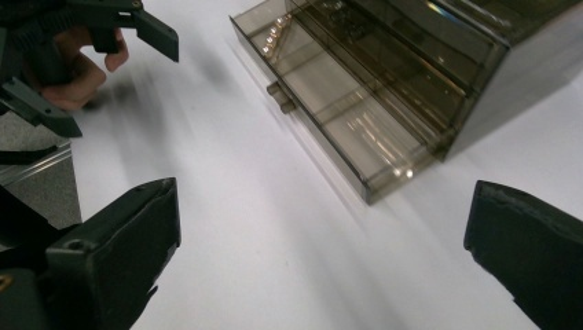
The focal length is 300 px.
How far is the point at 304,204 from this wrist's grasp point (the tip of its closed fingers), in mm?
113

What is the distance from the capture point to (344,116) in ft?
0.832

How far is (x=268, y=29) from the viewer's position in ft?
1.068

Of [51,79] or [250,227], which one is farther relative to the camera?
[51,79]

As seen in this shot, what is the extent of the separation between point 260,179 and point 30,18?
0.198 m

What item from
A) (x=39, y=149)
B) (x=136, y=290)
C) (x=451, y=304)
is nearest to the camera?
(x=136, y=290)

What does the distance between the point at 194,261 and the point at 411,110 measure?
0.204 metres

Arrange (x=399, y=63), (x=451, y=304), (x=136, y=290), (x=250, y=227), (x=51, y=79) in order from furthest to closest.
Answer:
1. (x=51, y=79)
2. (x=250, y=227)
3. (x=399, y=63)
4. (x=451, y=304)
5. (x=136, y=290)

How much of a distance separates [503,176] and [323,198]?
126mm

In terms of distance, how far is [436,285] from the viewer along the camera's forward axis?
18.2 cm

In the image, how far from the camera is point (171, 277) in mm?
214

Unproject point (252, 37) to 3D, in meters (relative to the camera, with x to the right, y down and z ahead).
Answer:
(-0.042, -0.138, 0.325)

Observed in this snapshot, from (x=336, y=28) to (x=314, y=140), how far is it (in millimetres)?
95

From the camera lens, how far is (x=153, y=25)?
0.764ft

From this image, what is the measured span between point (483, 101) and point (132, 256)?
0.593ft

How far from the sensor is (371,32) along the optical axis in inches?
8.28

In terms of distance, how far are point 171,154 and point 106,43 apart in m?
0.108

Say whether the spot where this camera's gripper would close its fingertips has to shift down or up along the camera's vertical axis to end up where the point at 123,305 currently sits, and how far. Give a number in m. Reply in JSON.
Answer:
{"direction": "down", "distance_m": 0.023}

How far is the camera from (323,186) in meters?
0.227

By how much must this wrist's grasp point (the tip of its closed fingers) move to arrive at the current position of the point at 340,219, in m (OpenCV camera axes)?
(0.026, 0.032, 0.100)

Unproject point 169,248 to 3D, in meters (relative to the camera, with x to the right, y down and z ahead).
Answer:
(-0.033, 0.023, 0.082)

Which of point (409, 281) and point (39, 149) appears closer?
point (409, 281)

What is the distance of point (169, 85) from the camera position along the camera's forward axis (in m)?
0.313

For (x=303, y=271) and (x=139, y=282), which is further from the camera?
(x=303, y=271)

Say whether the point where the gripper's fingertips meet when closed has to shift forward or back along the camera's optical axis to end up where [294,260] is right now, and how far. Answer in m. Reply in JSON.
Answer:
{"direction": "forward", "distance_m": 0.092}

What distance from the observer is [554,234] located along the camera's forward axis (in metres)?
0.063

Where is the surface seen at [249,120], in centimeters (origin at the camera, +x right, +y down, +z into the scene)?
(-3.8, -4.0, 27.2)
